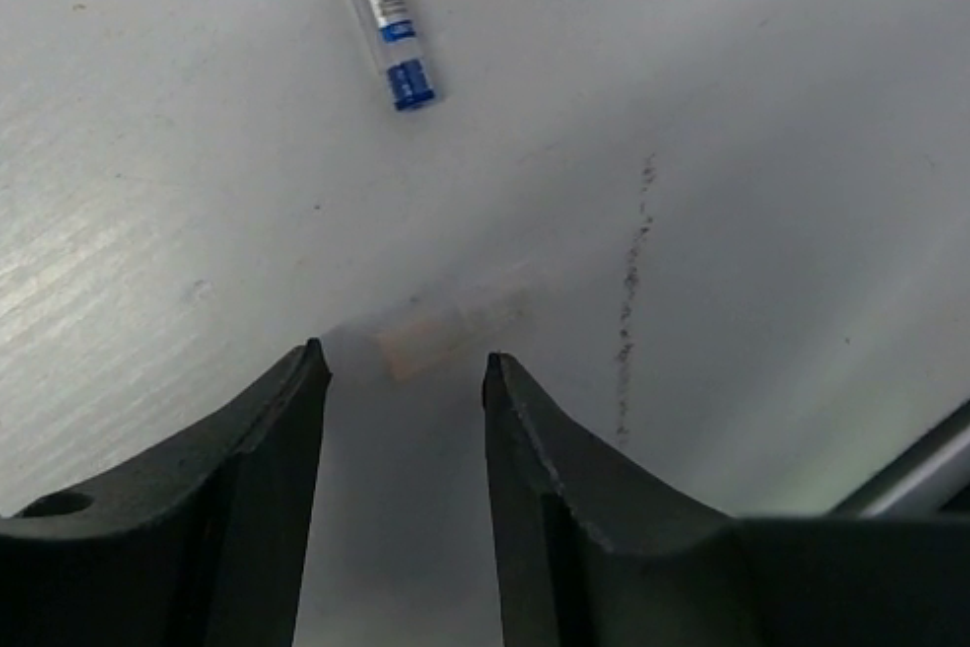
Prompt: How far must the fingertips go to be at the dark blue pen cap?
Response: Straight-line range from the fingertips to the dark blue pen cap: 54 millimeters.

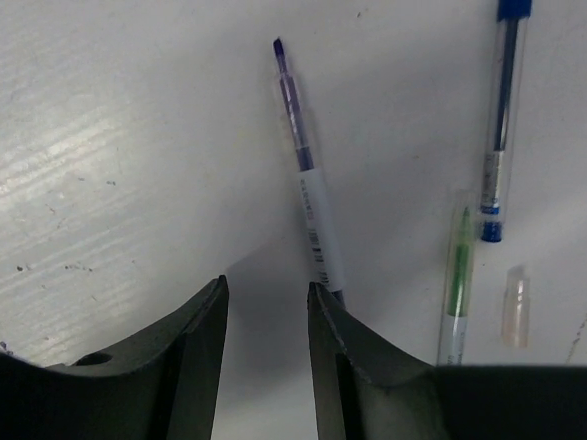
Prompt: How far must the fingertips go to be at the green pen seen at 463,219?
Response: Straight-line range from the fingertips to the green pen: 86 millimeters.

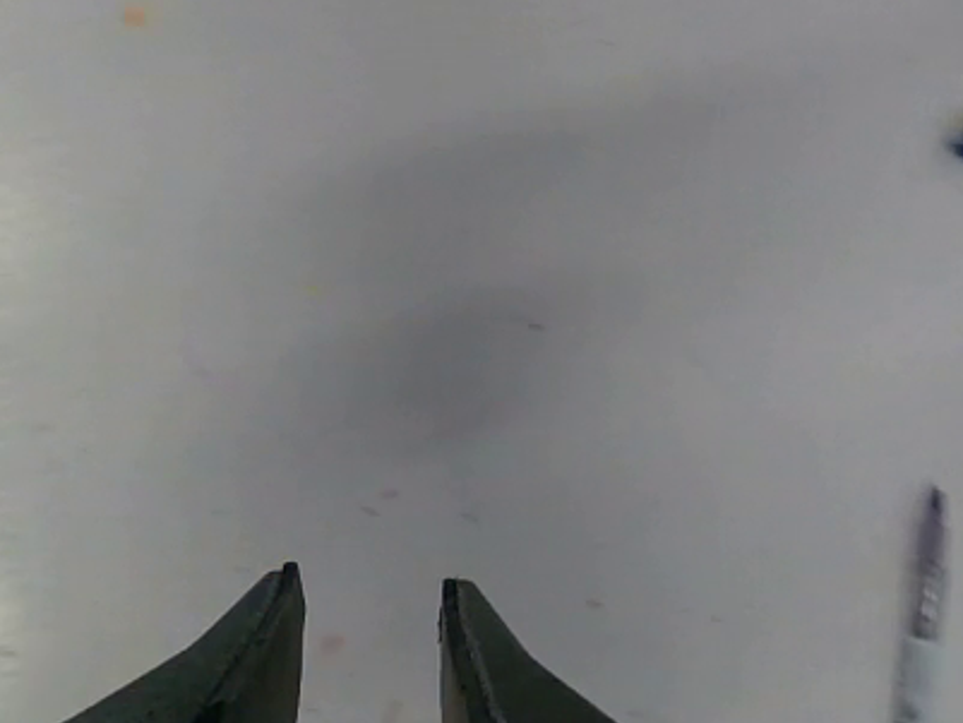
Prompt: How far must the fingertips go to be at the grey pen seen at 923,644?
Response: Straight-line range from the fingertips to the grey pen seen at 923,644: 221 millimeters.

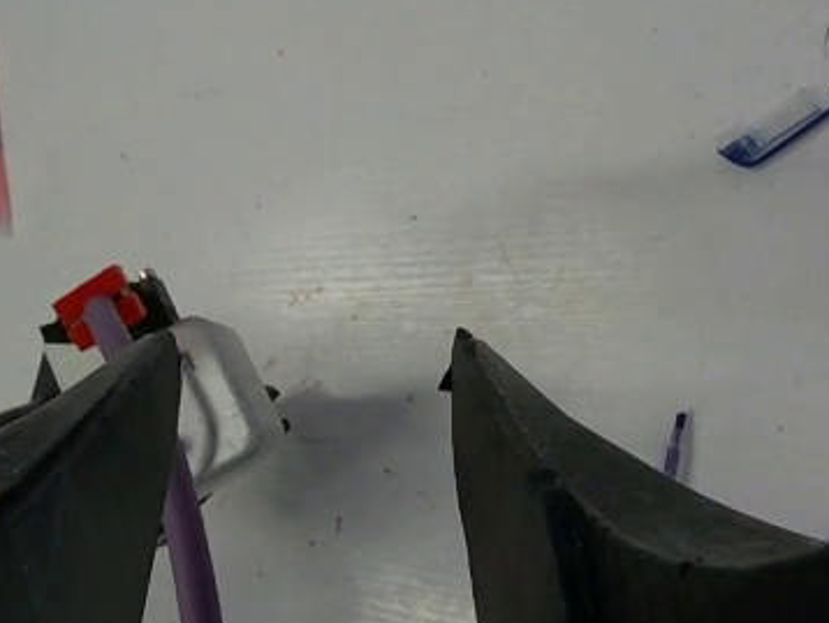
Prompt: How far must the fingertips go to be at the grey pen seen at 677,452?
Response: Straight-line range from the fingertips to the grey pen seen at 677,452: 226 millimeters.

